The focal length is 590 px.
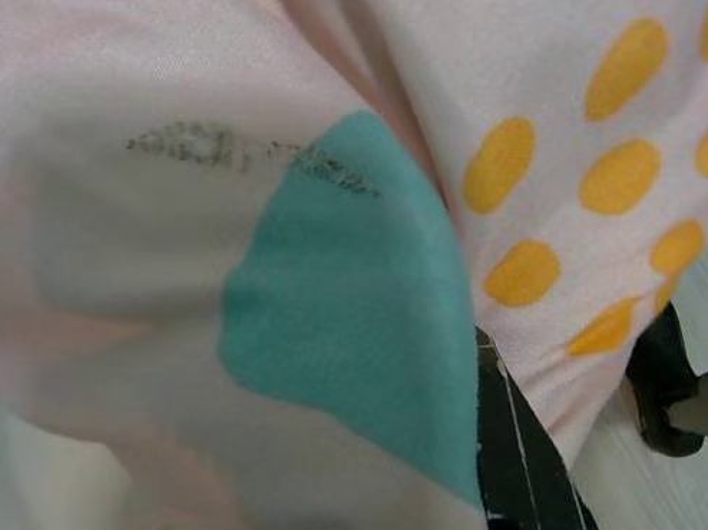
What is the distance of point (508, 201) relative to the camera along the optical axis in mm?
95

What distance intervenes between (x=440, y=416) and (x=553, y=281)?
0.178 feet

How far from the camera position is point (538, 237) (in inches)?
4.06

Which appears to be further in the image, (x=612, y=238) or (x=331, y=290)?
(x=612, y=238)

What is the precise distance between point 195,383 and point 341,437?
0.024m

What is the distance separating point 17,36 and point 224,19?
0.029 metres

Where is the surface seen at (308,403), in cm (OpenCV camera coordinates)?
(-0.6, 1.7, 7.3)

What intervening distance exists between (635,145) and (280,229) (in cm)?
6.7

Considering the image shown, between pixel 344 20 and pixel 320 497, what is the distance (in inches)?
2.72

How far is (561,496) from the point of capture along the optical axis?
6.4cm

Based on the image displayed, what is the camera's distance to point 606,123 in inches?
3.82

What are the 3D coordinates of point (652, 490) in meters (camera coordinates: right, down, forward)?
(0.313, 0.237, 0.589)

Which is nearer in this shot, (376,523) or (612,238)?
(376,523)

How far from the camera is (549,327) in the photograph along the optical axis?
10.9 cm

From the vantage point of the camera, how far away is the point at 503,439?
6.5cm

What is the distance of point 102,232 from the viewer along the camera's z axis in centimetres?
8.7

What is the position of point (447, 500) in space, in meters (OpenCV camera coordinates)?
(0.010, 0.025, 0.062)

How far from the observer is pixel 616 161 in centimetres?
10.3

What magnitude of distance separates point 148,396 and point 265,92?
4.8cm

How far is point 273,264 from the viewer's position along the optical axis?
0.077m
